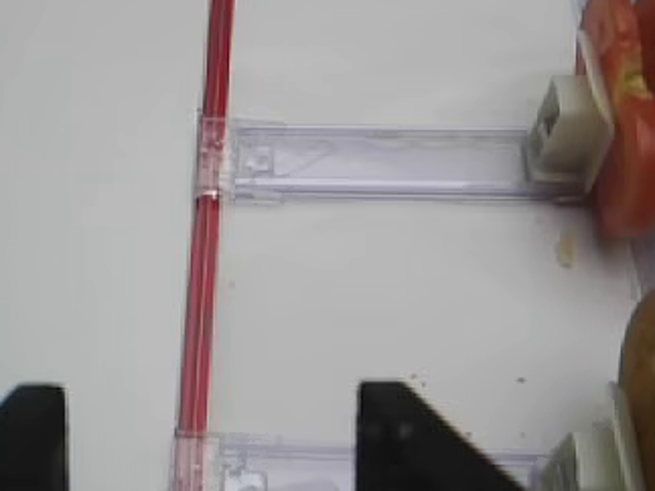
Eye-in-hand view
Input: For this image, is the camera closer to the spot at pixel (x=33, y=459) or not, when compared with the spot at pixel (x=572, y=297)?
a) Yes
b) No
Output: a
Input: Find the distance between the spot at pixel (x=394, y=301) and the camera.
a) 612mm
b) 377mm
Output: b
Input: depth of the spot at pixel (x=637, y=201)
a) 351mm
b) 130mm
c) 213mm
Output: a
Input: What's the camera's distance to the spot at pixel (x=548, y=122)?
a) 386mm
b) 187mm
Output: a
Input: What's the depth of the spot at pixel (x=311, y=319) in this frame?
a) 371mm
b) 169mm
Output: a
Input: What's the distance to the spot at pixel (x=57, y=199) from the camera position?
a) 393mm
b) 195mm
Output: a
